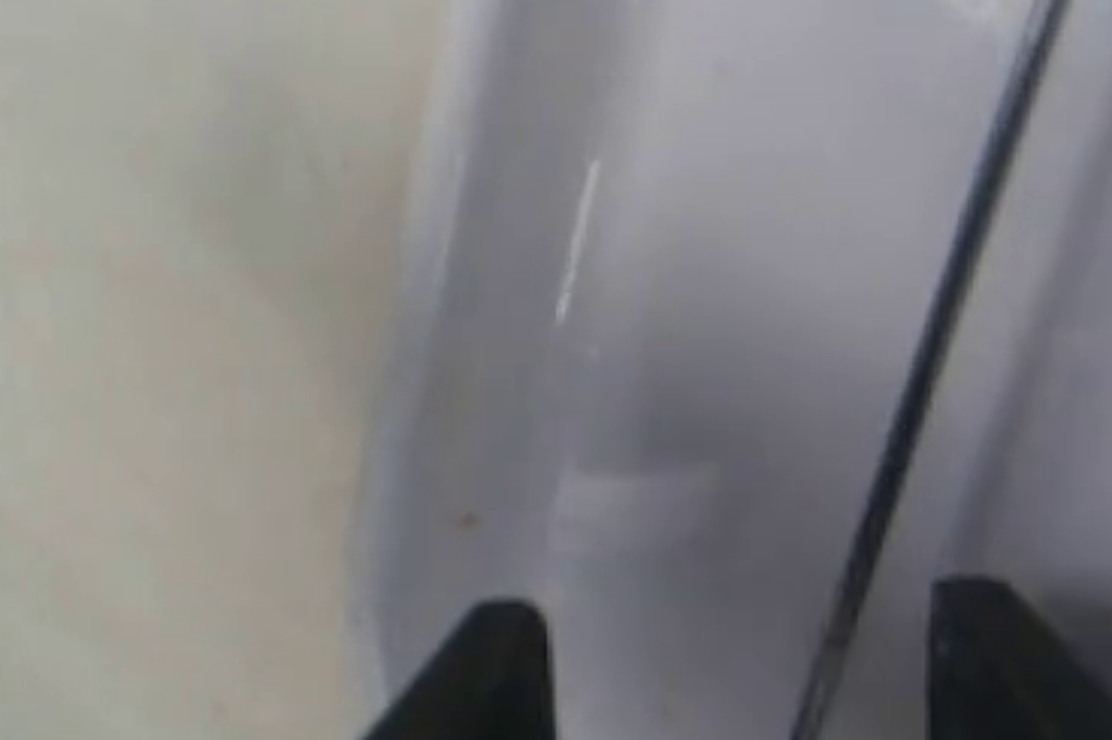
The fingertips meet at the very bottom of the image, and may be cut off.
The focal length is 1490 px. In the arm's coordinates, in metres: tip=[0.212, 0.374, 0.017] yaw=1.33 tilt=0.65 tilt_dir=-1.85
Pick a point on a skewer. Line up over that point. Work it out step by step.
Skewer: pixel (914, 397)
Going straight down, the gripper lands at: (896, 602)
Gap right in the picture ≈ 0.000 m
Gap up in the picture ≈ 0.021 m
Picture right, in the arm's axes = (cos(yaw), sin(yaw)) = (cos(1.33), sin(1.33)) = (0.238, 0.971)
Picture up, in the arm's axes = (-sin(yaw), cos(yaw)) = (-0.971, 0.238)
Move = gap right × picture right + gap up × picture up = 0.000 × (0.238, 0.971) + 0.021 × (-0.971, 0.238) = (-0.020, 0.005) m
Target = tip + move = (0.212, 0.374) + (-0.020, 0.005) = (0.192, 0.379) m
Length of the move = √((-0.020)² + 0.005²) = 0.021 m
Lined up before the move (within 0.02 m)? 0.021 ≥ 0.02, so no
